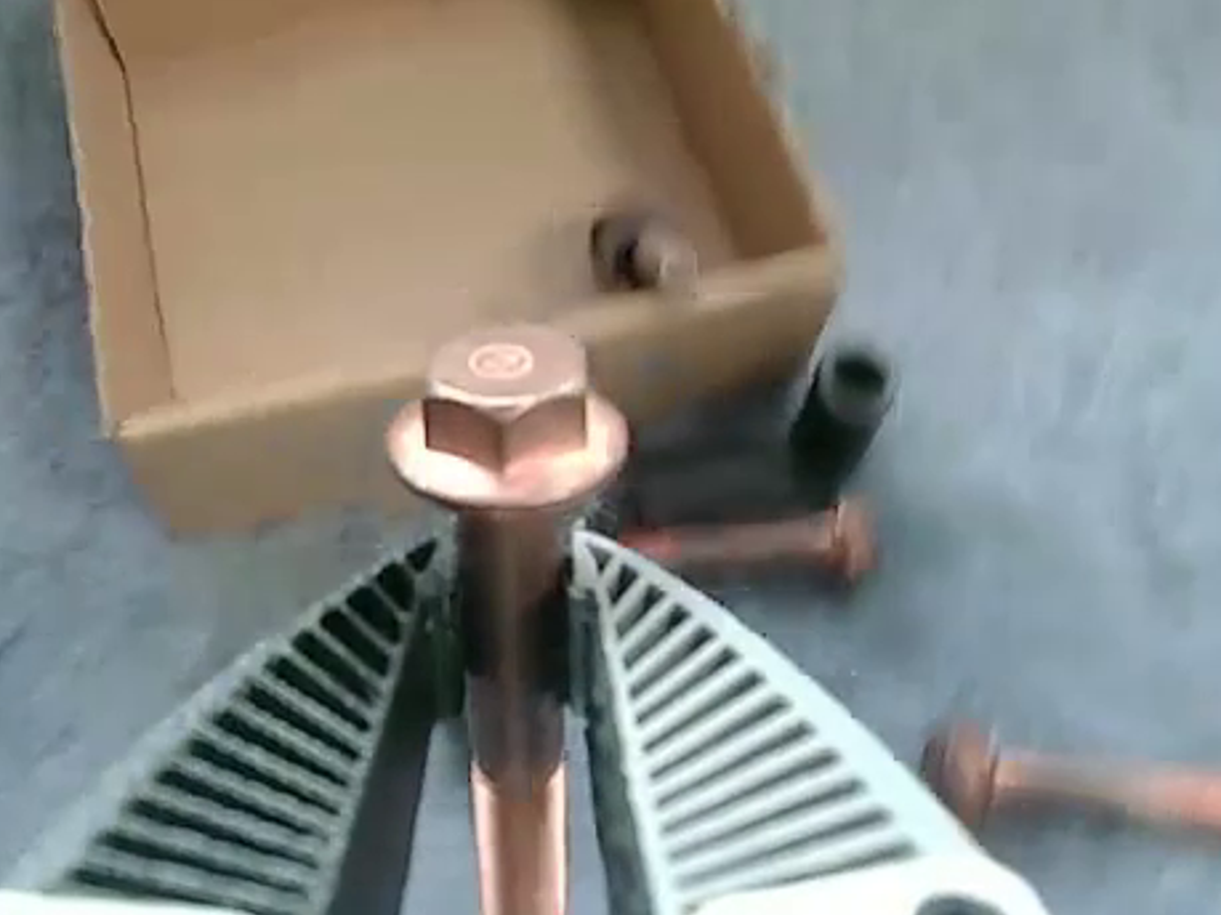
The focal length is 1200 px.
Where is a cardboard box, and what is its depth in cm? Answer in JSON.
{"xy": [368, 83], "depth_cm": 33.6}
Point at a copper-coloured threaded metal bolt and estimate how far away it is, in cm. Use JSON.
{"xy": [833, 538], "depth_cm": 25.8}
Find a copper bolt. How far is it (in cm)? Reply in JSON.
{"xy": [509, 442], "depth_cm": 10.5}
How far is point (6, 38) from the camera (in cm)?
35.1
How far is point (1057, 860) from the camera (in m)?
0.24
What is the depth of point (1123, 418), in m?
0.28
